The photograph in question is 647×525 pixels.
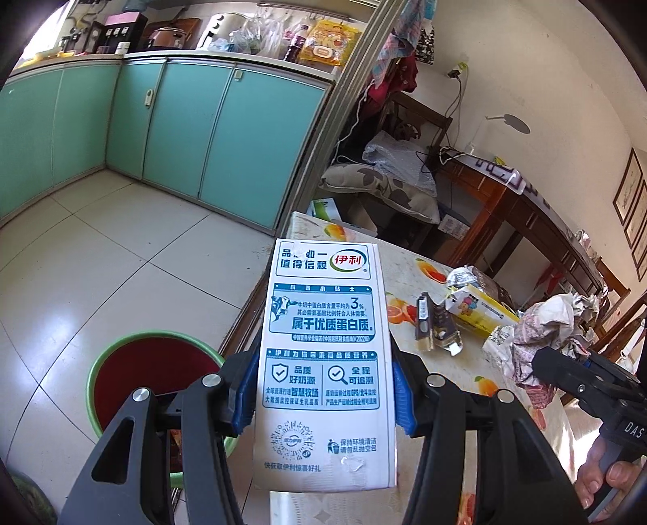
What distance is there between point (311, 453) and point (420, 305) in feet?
0.853

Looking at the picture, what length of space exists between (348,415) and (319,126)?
2.455ft

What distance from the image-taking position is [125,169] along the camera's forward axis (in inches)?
39.95

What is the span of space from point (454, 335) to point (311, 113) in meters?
0.902

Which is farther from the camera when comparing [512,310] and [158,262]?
[158,262]

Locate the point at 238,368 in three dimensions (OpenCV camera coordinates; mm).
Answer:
(-31, 35, 82)

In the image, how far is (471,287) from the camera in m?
0.269

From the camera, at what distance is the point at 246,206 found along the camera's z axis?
1.064 m

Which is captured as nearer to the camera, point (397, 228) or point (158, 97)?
point (158, 97)

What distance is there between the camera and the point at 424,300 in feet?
0.972

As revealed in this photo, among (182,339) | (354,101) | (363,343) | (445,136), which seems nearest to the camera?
(363,343)

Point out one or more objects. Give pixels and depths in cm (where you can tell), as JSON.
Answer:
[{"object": "green bin", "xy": [121, 387]}, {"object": "desk", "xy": [441, 363], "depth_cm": 24.9}, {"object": "white-and-blue milk carton", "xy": [323, 355], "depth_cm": 8.7}]

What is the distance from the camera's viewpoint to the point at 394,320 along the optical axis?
0.905 ft

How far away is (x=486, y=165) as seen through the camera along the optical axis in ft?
2.132

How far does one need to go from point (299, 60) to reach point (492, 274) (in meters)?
1.887

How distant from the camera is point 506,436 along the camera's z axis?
0.044m

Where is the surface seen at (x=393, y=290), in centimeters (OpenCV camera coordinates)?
(9.2, 2.5, 32.3)

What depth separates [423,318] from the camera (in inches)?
10.76
